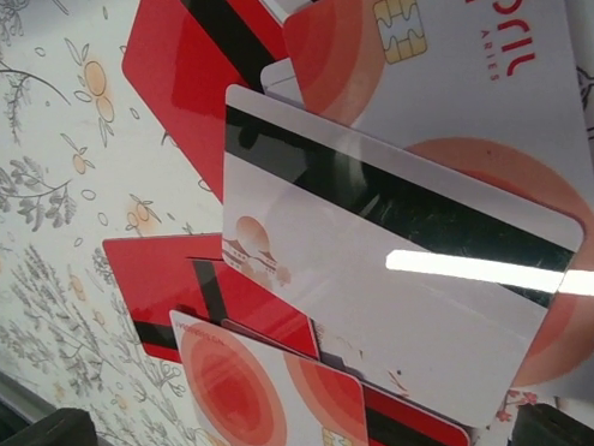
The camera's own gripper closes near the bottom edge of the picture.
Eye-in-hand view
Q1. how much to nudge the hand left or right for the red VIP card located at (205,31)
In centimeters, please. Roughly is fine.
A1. Something like 3 centimeters left.

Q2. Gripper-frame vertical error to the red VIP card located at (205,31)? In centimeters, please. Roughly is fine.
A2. The gripper's vertical error to the red VIP card located at (205,31), expressed in its own frame, is 7 centimeters up.

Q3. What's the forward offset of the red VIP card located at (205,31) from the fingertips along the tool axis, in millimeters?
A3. 67 millimeters from the fingertips.

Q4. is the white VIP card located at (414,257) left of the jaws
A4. No

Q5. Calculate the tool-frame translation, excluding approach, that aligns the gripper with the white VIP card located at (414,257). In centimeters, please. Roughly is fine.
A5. Move the gripper 2 centimeters right and 2 centimeters up.

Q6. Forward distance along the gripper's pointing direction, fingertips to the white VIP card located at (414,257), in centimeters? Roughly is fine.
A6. Roughly 3 centimeters.

